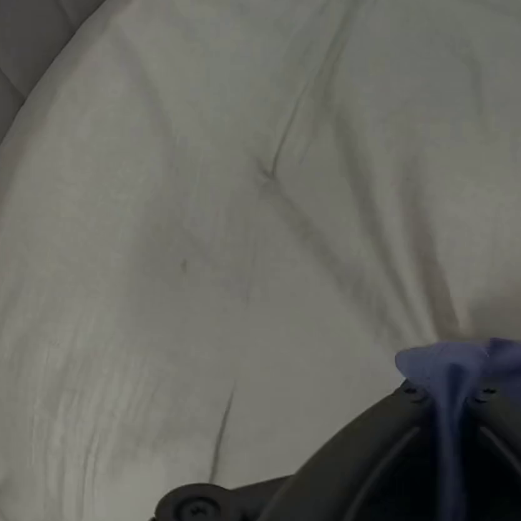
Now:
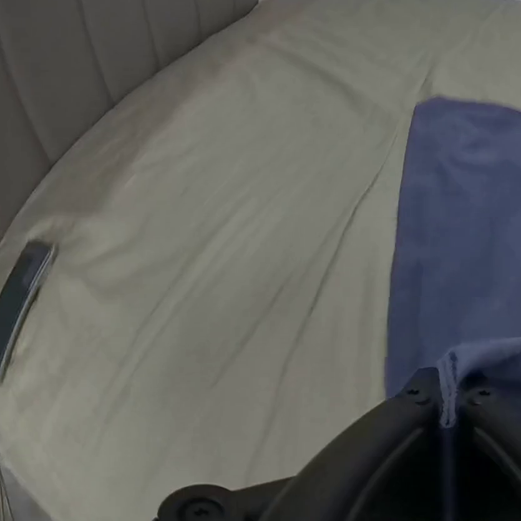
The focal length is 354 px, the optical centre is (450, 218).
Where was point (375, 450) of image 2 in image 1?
on the gripper
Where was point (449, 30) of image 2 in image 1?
out of view
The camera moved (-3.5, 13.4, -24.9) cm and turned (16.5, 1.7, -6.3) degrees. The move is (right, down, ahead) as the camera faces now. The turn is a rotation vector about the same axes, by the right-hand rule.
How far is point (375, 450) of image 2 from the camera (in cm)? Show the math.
In image 1: it moves with the camera, so can't triangulate
Depth by eye ≈ 6.6 cm
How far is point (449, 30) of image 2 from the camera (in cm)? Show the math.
In image 1: out of view, so can't triangulate
Depth by eye ≈ 61.3 cm
